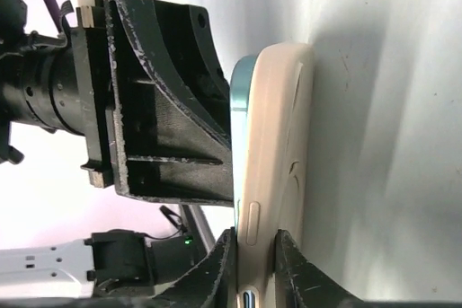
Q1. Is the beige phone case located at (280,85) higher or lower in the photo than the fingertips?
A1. higher

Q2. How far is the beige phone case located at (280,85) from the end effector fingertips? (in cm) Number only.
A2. 6.2

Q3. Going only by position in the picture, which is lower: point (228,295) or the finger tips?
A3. point (228,295)

